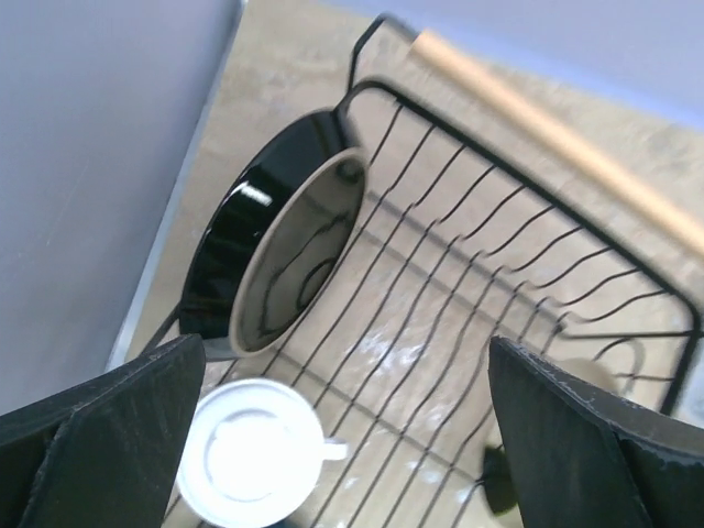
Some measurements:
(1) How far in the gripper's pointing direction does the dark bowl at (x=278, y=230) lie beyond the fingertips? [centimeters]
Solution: 11.5 cm
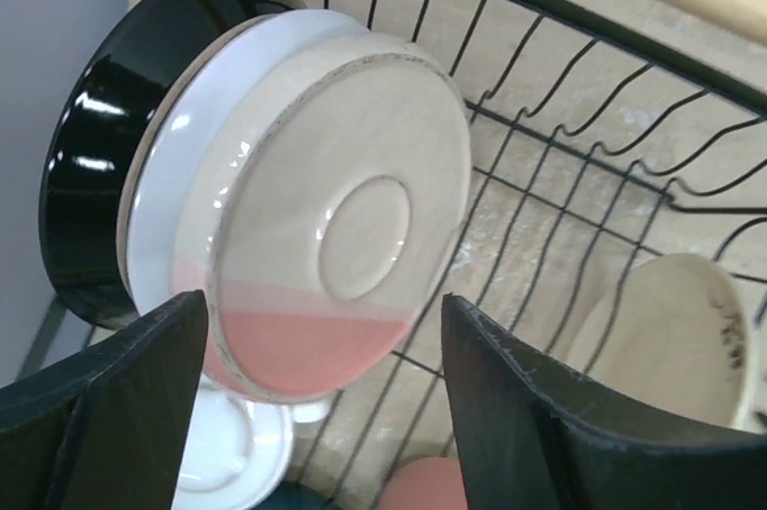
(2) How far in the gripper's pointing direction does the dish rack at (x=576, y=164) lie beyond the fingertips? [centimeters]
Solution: 20.0 cm
